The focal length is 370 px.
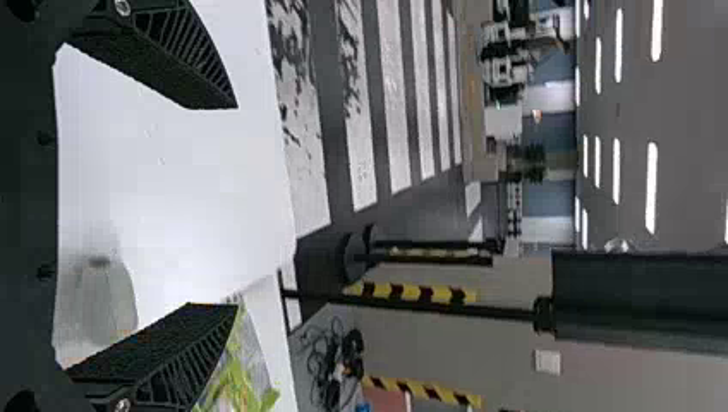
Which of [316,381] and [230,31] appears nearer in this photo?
[230,31]

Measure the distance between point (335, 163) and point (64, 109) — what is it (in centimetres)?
199.2

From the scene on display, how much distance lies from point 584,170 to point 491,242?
1099.0 cm

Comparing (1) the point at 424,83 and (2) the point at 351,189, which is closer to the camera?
(2) the point at 351,189

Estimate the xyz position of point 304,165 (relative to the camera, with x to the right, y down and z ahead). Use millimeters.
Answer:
(-344, -205, 1976)

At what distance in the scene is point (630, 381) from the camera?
1.88 metres

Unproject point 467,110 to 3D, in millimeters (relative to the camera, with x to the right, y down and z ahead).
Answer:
(1708, -1636, 6494)

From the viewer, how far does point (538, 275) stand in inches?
95.76

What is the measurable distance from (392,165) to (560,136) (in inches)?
508.26

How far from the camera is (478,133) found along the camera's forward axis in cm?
692.4

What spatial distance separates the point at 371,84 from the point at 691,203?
3784 mm

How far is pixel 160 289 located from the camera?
1.279 feet

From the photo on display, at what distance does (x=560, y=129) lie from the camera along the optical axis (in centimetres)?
1382.0

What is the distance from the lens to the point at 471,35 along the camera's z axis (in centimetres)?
657.4

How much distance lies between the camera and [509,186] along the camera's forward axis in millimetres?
14499

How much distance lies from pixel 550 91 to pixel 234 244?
1559.6 centimetres

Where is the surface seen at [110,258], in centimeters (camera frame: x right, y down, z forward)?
(-24.0, 5.0, 34.3)

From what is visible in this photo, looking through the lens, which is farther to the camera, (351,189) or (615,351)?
(351,189)

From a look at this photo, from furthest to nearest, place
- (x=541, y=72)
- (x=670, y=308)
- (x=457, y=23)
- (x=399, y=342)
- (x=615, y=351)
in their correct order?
1. (x=541, y=72)
2. (x=457, y=23)
3. (x=399, y=342)
4. (x=615, y=351)
5. (x=670, y=308)

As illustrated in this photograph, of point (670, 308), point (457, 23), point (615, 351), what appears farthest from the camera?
point (457, 23)

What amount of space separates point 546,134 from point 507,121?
683.4cm

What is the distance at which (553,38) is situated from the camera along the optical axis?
1119.7 centimetres

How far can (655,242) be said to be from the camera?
5151 millimetres
